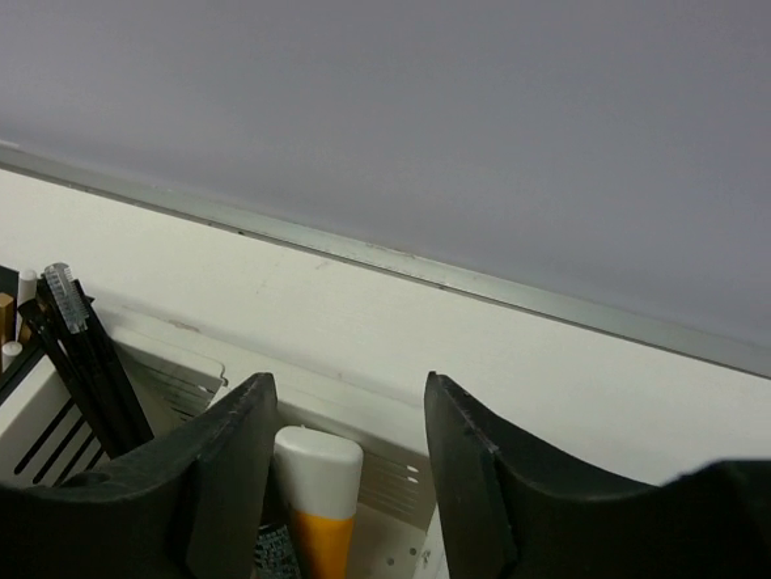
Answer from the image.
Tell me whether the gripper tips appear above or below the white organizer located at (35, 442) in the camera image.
above

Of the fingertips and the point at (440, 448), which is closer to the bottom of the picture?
the point at (440, 448)

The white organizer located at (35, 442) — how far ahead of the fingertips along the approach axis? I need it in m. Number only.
0.017

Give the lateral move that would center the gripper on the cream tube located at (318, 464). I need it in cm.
left: 1.1

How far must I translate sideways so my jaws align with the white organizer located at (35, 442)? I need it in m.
left: 0.132

